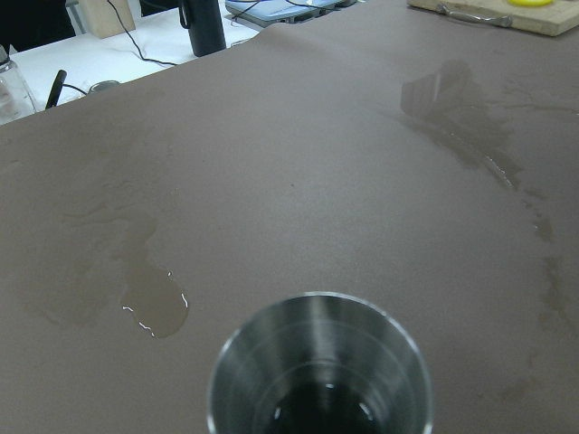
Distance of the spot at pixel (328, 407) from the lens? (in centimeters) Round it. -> The spot at pixel (328, 407) has a depth from the camera of 12 centimeters.
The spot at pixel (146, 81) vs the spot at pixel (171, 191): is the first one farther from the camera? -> yep
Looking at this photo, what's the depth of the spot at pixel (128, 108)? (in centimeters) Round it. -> The distance between the lens and the spot at pixel (128, 108) is 47 centimeters.
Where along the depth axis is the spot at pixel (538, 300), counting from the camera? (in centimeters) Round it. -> The spot at pixel (538, 300) has a depth from the camera of 24 centimeters.
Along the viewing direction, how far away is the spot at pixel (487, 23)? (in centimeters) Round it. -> From where the picture was taken, the spot at pixel (487, 23) is about 57 centimeters away.
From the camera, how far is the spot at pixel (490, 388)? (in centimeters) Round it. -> The spot at pixel (490, 388) sits 20 centimeters from the camera.
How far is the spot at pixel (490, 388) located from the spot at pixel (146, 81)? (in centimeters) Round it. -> Taking depth into account, the spot at pixel (490, 388) and the spot at pixel (146, 81) are 50 centimeters apart.
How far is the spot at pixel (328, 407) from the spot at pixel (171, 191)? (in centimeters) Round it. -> distance from the spot at pixel (328, 407) to the spot at pixel (171, 191) is roughly 27 centimeters
